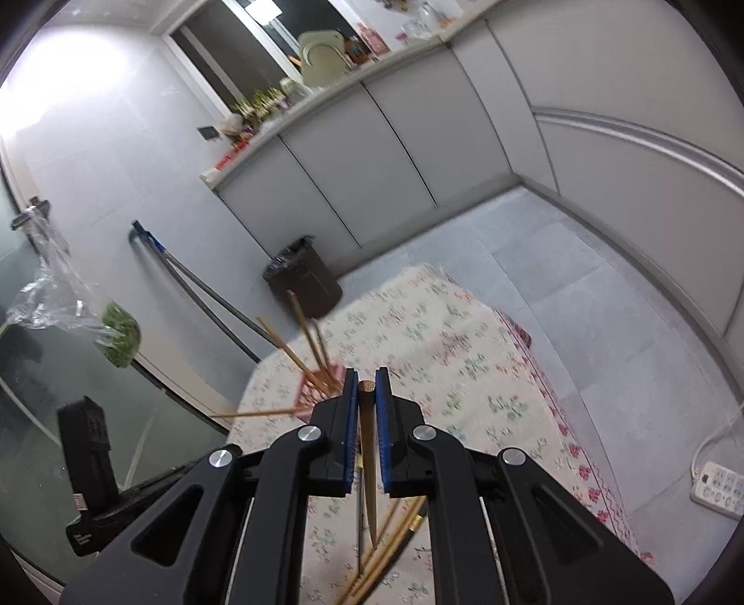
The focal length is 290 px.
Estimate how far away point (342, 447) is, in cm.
7.5
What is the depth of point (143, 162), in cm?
73.9
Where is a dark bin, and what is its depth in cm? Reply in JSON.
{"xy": [298, 270], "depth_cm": 111.2}
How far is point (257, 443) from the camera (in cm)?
49.0
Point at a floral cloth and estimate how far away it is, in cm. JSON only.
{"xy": [453, 356], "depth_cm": 40.0}
